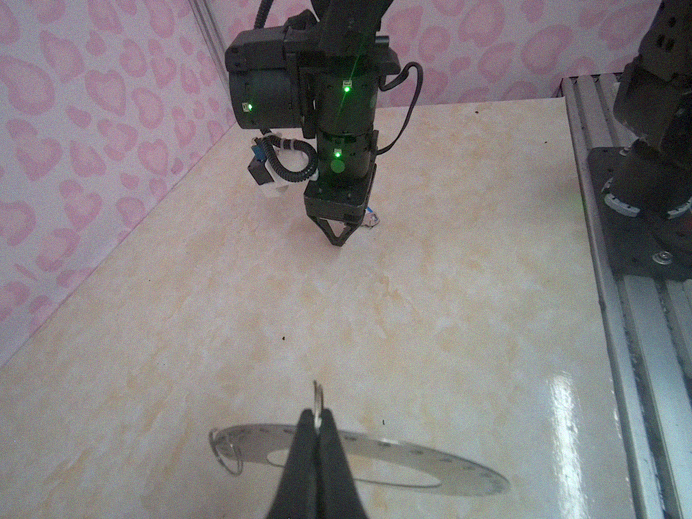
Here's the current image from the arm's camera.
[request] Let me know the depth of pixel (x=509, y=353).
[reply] 29.4 cm
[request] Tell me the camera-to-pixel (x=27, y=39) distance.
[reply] 38.1 cm
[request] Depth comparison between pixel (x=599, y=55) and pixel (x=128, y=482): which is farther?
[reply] pixel (x=599, y=55)
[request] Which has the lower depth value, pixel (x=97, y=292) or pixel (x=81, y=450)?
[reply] pixel (x=81, y=450)
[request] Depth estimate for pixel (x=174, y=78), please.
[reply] 60.6 cm
